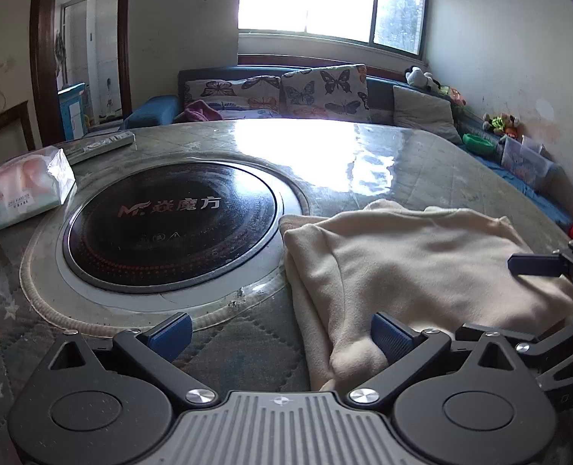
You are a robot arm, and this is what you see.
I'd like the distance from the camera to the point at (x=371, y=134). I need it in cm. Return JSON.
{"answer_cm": 52.0}
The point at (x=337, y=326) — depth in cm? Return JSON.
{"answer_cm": 14.1}
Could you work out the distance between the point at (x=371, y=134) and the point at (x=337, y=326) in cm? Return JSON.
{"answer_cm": 47.5}
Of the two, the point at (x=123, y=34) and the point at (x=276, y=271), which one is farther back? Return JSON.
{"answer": "point at (x=123, y=34)"}
